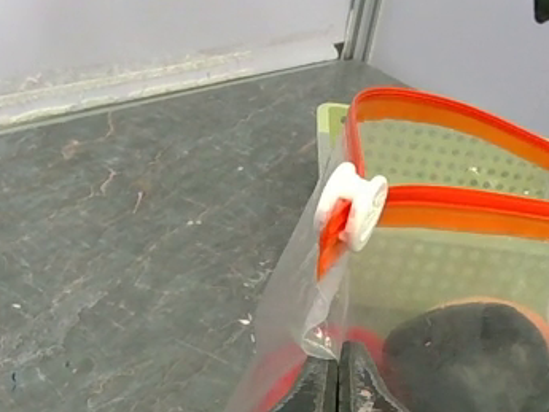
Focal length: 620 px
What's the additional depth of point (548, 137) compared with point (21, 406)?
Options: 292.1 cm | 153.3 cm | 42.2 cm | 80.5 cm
42.2 cm
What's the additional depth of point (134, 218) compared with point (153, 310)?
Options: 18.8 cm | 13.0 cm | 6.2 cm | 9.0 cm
9.0 cm
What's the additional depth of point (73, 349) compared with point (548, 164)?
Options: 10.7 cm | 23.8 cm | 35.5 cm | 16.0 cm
16.0 cm
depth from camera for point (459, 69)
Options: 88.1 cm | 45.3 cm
88.1 cm
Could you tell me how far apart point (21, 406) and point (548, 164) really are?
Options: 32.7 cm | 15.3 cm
32.7 cm
